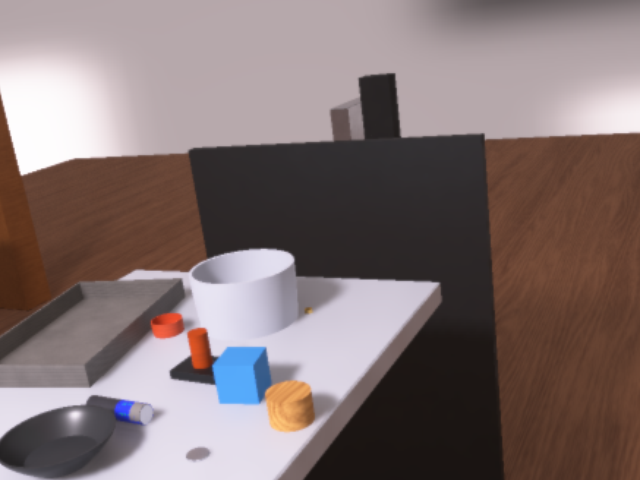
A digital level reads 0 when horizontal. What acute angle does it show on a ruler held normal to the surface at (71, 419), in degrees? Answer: 42
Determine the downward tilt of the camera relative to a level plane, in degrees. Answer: 16
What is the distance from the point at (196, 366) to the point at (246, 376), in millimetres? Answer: 99
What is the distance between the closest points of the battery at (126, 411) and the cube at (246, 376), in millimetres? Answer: 64
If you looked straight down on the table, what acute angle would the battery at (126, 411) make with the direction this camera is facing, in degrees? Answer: 61
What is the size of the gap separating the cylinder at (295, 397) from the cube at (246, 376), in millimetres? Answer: 29
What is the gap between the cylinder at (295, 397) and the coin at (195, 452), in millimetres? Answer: 62
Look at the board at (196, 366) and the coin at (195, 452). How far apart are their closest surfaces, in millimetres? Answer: 122
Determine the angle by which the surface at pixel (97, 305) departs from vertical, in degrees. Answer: 89
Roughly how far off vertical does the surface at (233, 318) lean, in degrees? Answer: 4
